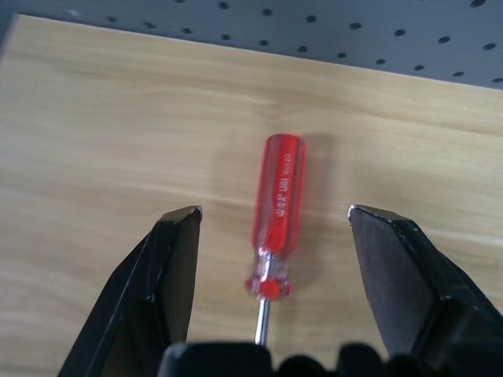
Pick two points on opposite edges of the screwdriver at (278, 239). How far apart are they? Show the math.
Physical size ≈ 2.3 cm
Edges: (252, 236), (296, 242)
Size in the image = √((296 - 252)² + (242 - 236)²) = 44 px
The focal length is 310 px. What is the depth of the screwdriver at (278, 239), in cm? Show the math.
Distance from the camera = focal length · physical size / size in the image = 310 · 2.3 / 44 = 16.2 cm
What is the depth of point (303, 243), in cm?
17.3
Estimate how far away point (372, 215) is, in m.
0.09
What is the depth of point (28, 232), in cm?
17.5
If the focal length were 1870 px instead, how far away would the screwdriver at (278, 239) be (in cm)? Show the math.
Distance from the camera = focal length · physical size / size in the image = 1870 · 2.3 / 44 = 97.8 cm
